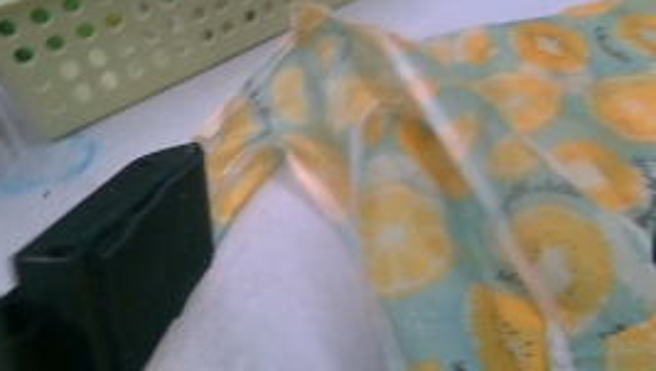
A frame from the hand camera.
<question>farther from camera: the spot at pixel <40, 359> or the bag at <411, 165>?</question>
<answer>That would be the bag at <411, 165>.</answer>
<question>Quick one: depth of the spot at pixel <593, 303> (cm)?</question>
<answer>Somewhere near 18.6 centimeters.</answer>
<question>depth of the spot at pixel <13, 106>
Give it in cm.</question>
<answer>Roughly 33.4 centimeters from the viewpoint.</answer>
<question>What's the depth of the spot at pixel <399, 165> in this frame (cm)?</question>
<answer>Around 22.5 centimeters.</answer>
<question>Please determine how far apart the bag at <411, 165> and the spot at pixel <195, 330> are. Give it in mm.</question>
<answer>About 107 millimeters.</answer>
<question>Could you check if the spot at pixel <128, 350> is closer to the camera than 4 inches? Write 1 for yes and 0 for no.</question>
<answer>1</answer>
